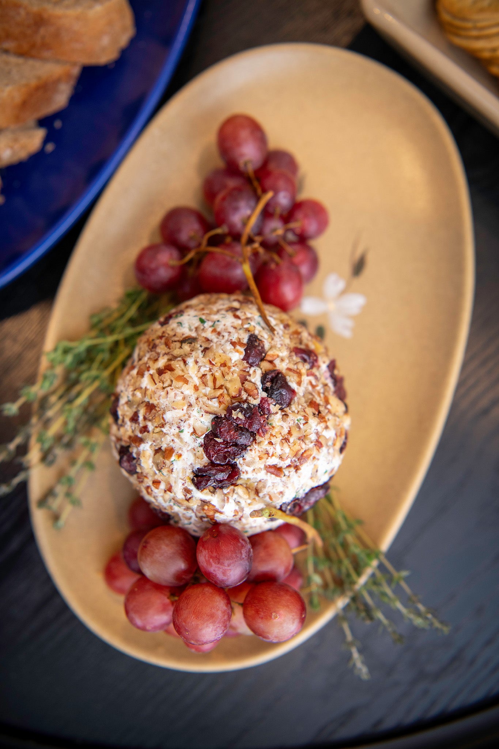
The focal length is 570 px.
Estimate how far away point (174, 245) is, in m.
0.299
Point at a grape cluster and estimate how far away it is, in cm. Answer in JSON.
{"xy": [207, 581], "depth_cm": 23.6}
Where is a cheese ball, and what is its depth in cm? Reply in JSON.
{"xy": [230, 415], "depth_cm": 22.1}
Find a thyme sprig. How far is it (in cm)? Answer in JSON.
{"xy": [358, 579], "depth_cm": 29.5}
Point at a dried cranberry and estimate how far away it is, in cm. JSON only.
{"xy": [215, 475], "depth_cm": 22.2}
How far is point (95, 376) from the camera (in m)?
0.296
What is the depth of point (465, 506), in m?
0.360
